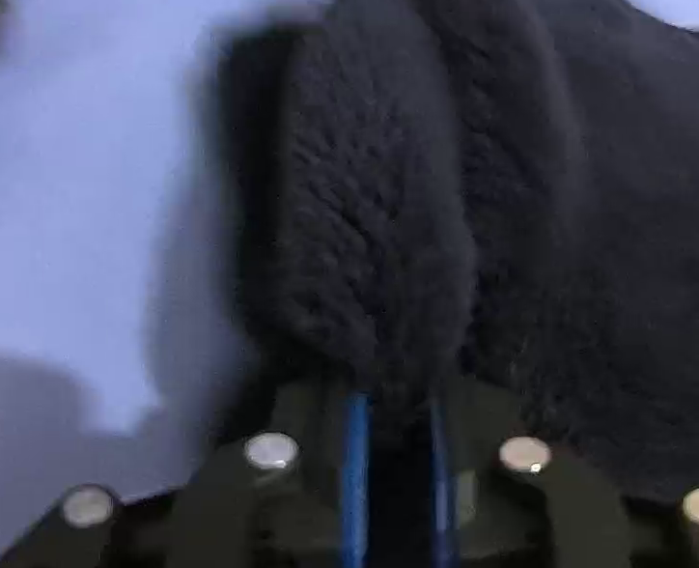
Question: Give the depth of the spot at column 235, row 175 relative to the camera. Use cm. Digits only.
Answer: 23

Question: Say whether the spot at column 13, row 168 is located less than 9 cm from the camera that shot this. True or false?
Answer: false

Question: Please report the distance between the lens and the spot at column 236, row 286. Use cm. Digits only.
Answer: 22

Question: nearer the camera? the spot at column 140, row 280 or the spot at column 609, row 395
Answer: spot at column 609, row 395

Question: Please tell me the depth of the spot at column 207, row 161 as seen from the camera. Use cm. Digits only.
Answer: 23

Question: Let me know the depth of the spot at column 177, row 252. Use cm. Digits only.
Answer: 21

